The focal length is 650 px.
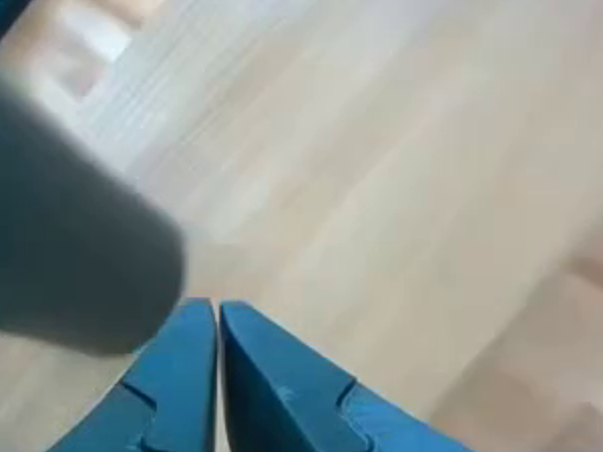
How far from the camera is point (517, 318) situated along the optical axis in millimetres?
179

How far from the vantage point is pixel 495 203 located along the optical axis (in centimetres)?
18.7

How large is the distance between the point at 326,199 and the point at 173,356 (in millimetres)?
132

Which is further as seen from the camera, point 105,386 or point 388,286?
point 105,386

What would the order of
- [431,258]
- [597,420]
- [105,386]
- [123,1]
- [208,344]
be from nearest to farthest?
[208,344] → [431,258] → [105,386] → [597,420] → [123,1]

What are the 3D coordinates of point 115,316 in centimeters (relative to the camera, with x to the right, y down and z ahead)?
(-5.9, 2.9, 20.2)

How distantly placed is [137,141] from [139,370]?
0.621 feet

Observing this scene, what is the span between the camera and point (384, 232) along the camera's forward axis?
0.642 ft

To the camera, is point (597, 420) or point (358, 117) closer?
point (358, 117)

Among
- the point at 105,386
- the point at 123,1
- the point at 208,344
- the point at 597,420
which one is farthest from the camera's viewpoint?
the point at 123,1

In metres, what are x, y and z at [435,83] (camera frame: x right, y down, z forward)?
(0.039, -0.043, 0.209)

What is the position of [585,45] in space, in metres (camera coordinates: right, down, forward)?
(0.076, -0.050, 0.196)

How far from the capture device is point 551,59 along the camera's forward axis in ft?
0.649

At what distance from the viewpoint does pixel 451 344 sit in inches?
6.96

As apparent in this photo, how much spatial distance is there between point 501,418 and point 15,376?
0.213m

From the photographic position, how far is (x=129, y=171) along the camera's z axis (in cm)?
24.7

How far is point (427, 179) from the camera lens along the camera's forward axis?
19.7 cm

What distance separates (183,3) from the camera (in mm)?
274

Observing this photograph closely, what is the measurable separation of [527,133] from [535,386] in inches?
6.24

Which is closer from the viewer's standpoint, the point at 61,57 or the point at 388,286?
the point at 388,286

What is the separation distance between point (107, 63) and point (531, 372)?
1.195ft

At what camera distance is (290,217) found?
0.689 feet

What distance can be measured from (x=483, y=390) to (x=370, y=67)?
17.0cm
